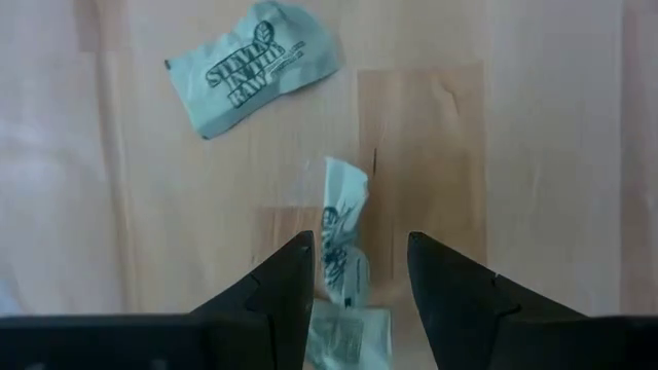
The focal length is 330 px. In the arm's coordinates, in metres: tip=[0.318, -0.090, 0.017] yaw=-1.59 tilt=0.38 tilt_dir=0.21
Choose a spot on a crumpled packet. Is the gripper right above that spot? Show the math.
Crumpled packet: pixel (344, 231)
Going straight down, the gripper lands at: (362, 241)
Gap right in the image ≈ -0.006 m
Gap up in the image ≈ 0.004 m
Image right, in the arm's axes = (cos(yaw), sin(yaw)) = (cos(-1.59), sin(-1.59)) = (-0.019, -1.000)
Image up, in the arm's axes = (-sin(yaw), cos(yaw)) = (1.000, -0.019)
Move = gap right × image right + gap up × image up = -0.006 × (-0.019, -1.000) + 0.004 × (1.000, -0.019) = (0.004, 0.006) m
New position = tip + move = (0.318, -0.090) + (0.004, 0.006) = (0.322, -0.084) m
Length of the move = √(0.004² + 0.006²) = 0.007 m
Lined up (within 0.02 m)? 0.007 < 0.02, so yes
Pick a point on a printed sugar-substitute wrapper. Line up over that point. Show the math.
Printed sugar-substitute wrapper: pixel (252, 67)
Going straight down, the gripper lands at: (362, 241)
Gap right in the image ≈ -0.039 m
Gap up in the image ≈ 0.062 m
Image right, in the arm's axes = (cos(yaw), sin(yaw)) = (cos(-1.59), sin(-1.59)) = (-0.019, -1.000)
Image up, in the arm's axes = (-sin(yaw), cos(yaw)) = (1.000, -0.019)
Move = gap right × image right + gap up × image up = -0.039 × (-0.019, -1.000) + 0.062 × (1.000, -0.019) = (0.063, 0.038) m
New position = tip + move = (0.318, -0.090) + (0.063, 0.038) = (0.381, -0.052) m
Length of the move = √(0.063² + 0.038²) = 0.074 m
Lined up before moving (within 0.02 m)? 0.074 ≥ 0.02, so no
